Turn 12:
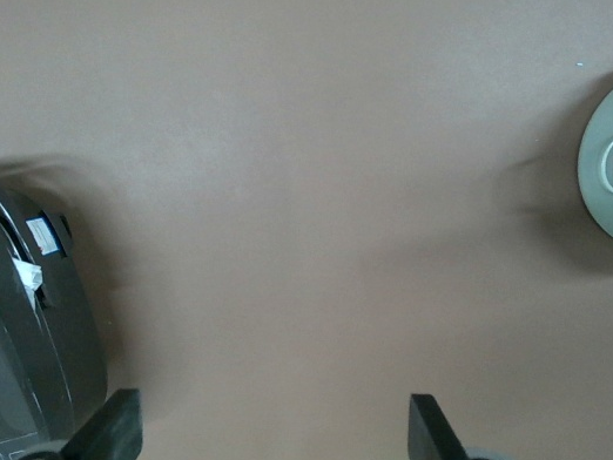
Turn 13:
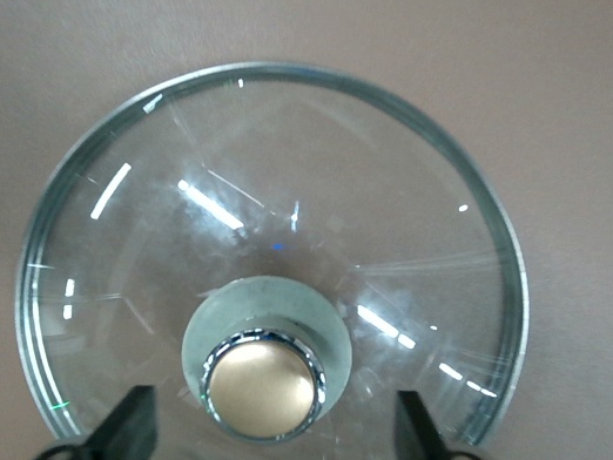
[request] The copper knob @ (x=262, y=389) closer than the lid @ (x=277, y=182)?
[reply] yes
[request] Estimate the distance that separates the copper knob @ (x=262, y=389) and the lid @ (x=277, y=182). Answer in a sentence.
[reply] As the crow flies, the copper knob @ (x=262, y=389) to the lid @ (x=277, y=182) is 9.3 centimeters.
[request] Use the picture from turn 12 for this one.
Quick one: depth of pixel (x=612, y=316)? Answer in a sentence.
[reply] The estimated depth of pixel (x=612, y=316) from the camera is 63.6 centimeters.
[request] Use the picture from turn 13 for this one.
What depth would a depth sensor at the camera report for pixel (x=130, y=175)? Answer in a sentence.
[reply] In camera coordinates, pixel (x=130, y=175) has a depth of 20.1 centimeters.
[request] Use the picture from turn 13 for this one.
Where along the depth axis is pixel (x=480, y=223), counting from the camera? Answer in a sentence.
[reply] Relative to the camera, pixel (x=480, y=223) sits at a depth of 20.5 centimeters.
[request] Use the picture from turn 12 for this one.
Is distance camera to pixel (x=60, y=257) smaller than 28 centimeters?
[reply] no
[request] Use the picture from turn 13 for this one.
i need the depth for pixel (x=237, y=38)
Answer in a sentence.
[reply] The distance from the camera to pixel (x=237, y=38) is 19.5 centimeters.
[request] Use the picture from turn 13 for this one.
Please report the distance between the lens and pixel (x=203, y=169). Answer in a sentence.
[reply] The range from the camera to pixel (x=203, y=169) is 20.1 centimeters.
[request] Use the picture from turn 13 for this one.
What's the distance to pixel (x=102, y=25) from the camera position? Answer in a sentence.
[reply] The scene depth at pixel (x=102, y=25) is 19.3 centimeters.
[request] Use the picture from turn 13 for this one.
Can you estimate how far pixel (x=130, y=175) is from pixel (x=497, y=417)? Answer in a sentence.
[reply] The distance of pixel (x=497, y=417) from pixel (x=130, y=175) is about 20.6 centimeters.
